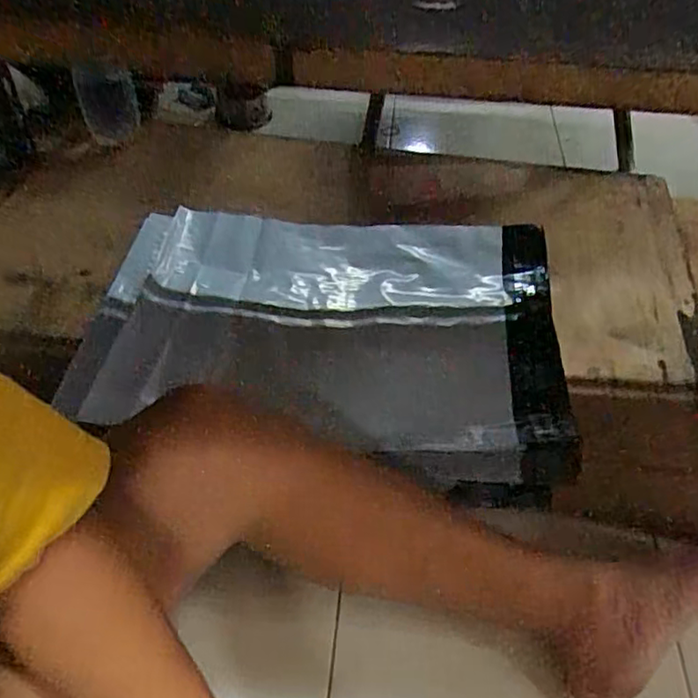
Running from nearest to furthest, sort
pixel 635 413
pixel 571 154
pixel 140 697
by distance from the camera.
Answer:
pixel 140 697, pixel 635 413, pixel 571 154

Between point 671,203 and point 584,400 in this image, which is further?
point 671,203

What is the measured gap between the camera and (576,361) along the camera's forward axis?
717 mm

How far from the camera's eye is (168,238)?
2.580 feet

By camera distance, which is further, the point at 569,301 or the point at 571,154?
the point at 571,154

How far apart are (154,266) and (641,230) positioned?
0.683 m

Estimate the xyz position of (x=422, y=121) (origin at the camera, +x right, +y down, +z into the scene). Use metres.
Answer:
(0.138, -0.429, 1.168)

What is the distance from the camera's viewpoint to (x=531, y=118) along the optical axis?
110.7 cm

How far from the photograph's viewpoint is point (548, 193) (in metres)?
0.938

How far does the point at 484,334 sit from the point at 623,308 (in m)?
0.232

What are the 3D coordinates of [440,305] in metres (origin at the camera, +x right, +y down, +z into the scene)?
(0.104, -0.049, 0.709)

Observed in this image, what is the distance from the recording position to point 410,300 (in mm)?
717

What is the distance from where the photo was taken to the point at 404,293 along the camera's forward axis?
2.365 ft

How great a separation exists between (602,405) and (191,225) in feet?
1.772

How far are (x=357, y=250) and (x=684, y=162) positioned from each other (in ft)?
2.214

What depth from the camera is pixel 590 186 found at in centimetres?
96.3

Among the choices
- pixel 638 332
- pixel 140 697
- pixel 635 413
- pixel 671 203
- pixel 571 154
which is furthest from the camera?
pixel 571 154

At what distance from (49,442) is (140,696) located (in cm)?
15.7

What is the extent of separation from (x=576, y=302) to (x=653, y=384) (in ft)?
0.459

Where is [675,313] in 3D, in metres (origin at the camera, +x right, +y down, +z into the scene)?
(0.403, -0.044, 0.779)

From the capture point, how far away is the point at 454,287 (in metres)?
0.720

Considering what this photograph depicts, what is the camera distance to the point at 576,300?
787 millimetres

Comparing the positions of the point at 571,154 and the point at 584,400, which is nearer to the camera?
the point at 584,400
